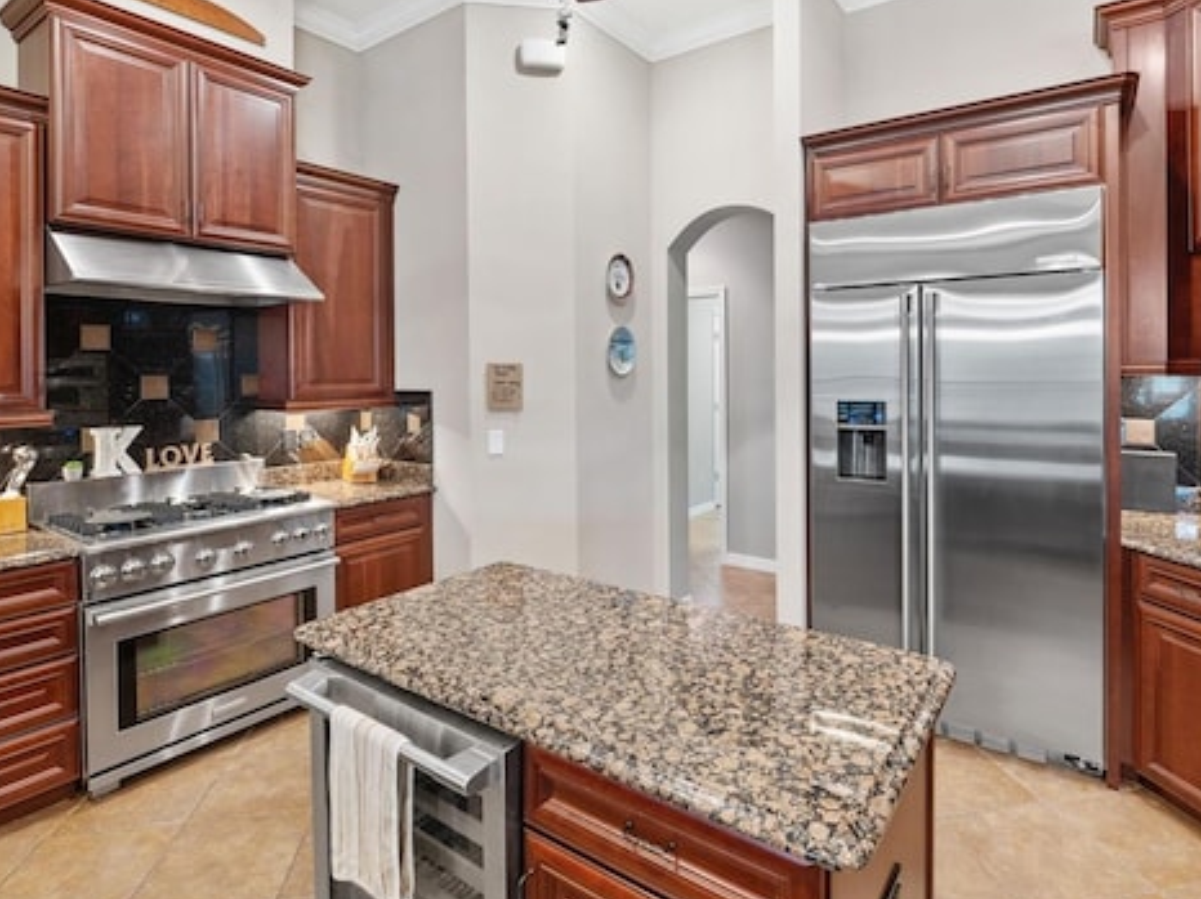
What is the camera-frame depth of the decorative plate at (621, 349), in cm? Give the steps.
Opposite edges: (622, 325), (622, 378)
Real size parallel to the image plane ≈ 30.2 cm
Size in pixels = 378 - 325 = 53 px
Focal length ≈ 720 px
Depth = focal length · real size / size in pixels = 720 · 30.2 / 53 = 410.3 cm
